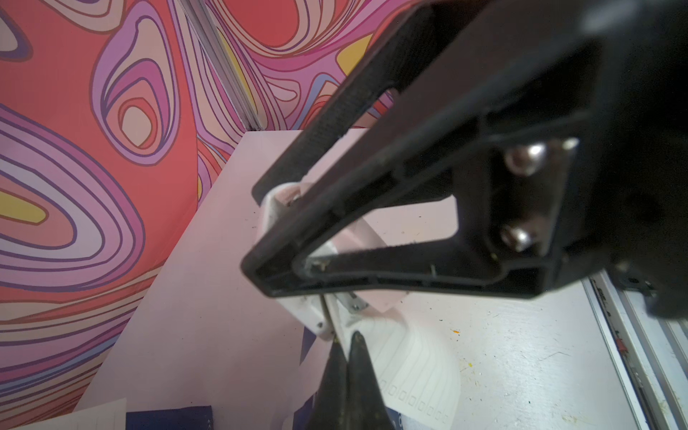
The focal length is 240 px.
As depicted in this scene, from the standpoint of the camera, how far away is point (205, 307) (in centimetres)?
40.9

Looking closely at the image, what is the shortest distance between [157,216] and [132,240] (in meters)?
0.060

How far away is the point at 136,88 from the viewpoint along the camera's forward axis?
43.3cm

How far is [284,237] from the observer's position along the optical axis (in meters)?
0.065

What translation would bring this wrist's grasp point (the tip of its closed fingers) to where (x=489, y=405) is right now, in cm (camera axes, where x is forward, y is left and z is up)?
(18.6, -16.9, -16.3)

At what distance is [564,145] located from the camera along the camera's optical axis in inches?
1.76

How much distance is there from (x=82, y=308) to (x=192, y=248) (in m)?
0.166

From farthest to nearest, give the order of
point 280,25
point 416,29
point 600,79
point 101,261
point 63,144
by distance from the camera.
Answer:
1. point 280,25
2. point 101,261
3. point 63,144
4. point 416,29
5. point 600,79

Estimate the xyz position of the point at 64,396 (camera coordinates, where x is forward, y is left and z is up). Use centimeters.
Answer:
(35.2, 41.2, -25.3)

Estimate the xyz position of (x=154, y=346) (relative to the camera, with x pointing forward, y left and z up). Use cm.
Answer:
(38.5, 30.5, -20.3)

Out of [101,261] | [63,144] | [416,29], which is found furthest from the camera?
[101,261]

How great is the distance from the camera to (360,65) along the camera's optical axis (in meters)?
0.079

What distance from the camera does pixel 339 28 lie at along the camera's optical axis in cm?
50.9

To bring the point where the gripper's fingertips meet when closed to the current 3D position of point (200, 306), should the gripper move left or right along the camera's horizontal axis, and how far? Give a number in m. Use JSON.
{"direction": "left", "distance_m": 0.247}

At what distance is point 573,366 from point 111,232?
27.32 inches

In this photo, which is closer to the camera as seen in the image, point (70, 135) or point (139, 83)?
point (70, 135)

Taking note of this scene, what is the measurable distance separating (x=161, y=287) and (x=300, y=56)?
54.4 centimetres

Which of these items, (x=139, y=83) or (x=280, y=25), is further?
(x=280, y=25)

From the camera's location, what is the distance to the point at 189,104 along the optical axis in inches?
21.07

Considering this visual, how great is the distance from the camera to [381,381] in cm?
10.5

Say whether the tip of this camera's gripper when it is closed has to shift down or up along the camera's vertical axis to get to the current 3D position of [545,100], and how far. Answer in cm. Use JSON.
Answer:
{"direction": "up", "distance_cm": 6.9}

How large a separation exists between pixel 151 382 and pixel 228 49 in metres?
0.645

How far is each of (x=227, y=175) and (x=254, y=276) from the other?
600 millimetres

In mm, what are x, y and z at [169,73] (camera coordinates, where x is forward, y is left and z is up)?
(490, 358, 263)

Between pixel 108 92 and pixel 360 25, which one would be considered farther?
pixel 360 25

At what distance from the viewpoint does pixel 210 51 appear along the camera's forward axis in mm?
575

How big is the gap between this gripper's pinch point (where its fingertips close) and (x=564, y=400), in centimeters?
34.3
